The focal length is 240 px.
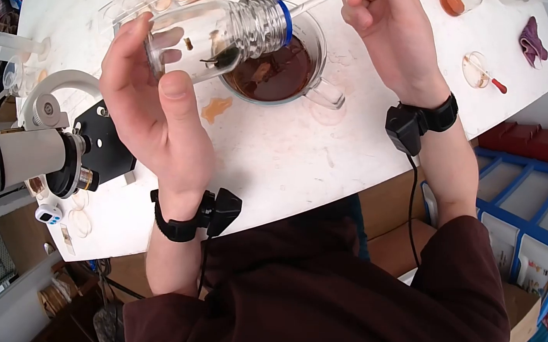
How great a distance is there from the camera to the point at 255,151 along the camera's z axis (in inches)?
12.55

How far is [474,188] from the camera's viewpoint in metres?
0.27

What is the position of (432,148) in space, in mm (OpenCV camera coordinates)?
(204, -24, 256)

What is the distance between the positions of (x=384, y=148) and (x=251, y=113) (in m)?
0.20

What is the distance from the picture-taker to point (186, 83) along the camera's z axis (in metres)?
0.12

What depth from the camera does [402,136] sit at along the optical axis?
0.719ft

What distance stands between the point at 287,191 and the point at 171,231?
16.6 cm

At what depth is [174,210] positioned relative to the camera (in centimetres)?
21.9

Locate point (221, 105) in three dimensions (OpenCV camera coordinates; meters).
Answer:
(-0.071, -0.086, 0.302)

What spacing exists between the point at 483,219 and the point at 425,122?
806mm

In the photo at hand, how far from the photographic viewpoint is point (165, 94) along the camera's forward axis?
4.82 inches

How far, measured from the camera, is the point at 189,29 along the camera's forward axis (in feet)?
0.50

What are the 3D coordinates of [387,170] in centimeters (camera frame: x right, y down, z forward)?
(17.0, 0.2, 33.0)

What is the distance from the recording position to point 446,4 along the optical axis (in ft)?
0.81

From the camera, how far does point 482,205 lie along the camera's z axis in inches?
26.77

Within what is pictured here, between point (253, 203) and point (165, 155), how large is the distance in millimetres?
190

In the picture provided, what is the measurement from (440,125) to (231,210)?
0.25 m
